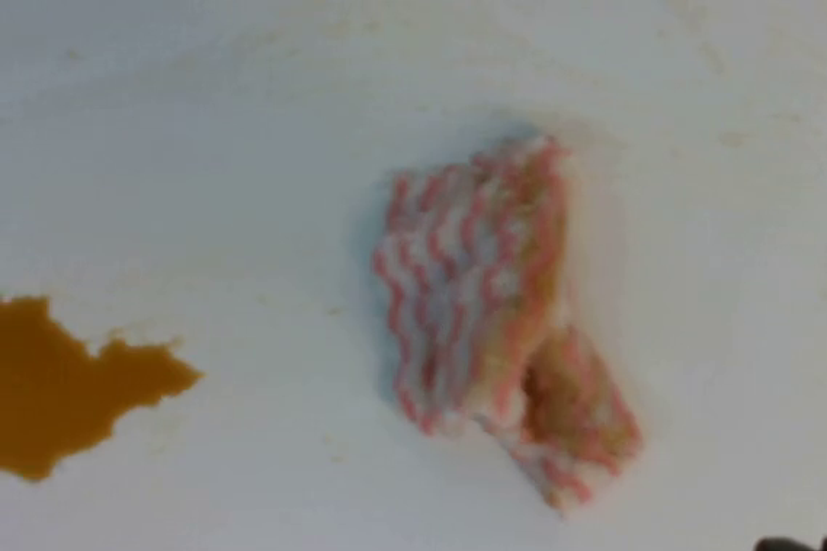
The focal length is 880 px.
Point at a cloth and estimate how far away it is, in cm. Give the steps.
Position in the image: (494, 311)
Edge pixels: (453, 164), (537, 486)
Size in the image = √((537 − 453)² + (486 − 164)²) = 333 px
Physical size ≈ 12.4 cm
Distance = focal length × physical size ÷ size in the image = 880 × 12.4 ÷ 333 = 32.8 cm
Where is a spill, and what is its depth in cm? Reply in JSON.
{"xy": [66, 384], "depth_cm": 36.1}
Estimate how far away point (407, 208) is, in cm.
33.7
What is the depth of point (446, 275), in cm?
32.1
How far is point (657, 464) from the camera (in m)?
0.306
